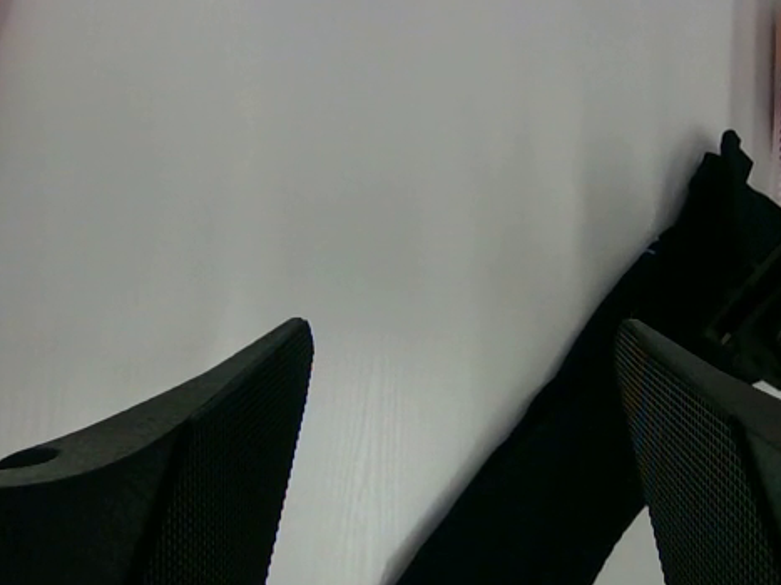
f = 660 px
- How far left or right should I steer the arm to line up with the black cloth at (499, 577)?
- 2.0 cm right
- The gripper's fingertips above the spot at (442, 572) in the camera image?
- yes
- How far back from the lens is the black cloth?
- roughly 46.5 cm
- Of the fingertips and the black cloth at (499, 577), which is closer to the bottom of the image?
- the black cloth at (499, 577)
